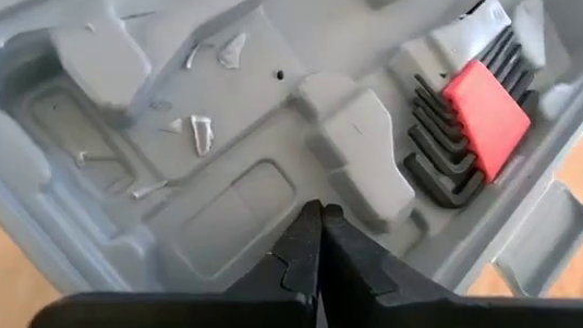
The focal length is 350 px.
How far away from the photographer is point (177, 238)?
0.100 meters

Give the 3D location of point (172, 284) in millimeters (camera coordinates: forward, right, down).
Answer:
(98, -34, 34)

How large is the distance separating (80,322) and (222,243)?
0.227ft

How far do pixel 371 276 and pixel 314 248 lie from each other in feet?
0.054

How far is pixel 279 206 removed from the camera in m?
0.110

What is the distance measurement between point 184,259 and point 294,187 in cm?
3.9

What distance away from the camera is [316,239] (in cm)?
8.5

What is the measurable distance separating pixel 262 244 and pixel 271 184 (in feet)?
0.061

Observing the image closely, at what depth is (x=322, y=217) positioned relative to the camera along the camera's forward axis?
0.335ft

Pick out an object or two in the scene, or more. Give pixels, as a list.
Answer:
- raised block (365, 149)

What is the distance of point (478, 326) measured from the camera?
0.034 metres

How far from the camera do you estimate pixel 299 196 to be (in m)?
0.112

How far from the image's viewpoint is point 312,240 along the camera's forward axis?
8.4 cm

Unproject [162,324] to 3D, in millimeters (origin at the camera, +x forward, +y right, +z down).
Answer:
(35, -13, 16)

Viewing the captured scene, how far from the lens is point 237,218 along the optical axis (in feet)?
0.347
